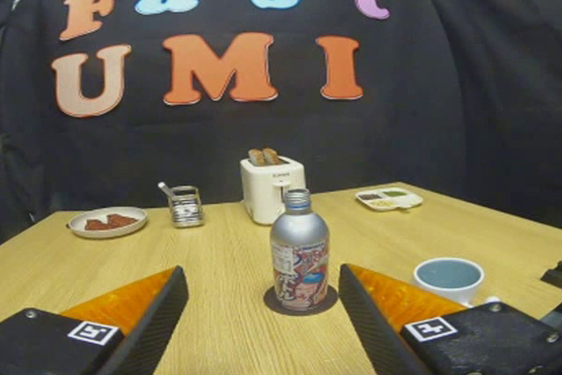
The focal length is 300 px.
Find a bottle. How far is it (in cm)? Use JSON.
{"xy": [300, 251], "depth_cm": 31.3}
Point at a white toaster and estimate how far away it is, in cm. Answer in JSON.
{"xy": [271, 187], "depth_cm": 63.5}
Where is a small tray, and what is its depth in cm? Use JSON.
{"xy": [388, 198], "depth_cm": 73.9}
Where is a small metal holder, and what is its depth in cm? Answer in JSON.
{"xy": [185, 205], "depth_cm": 66.4}
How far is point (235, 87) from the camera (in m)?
0.882
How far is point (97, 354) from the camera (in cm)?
6.4
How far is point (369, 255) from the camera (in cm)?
45.2
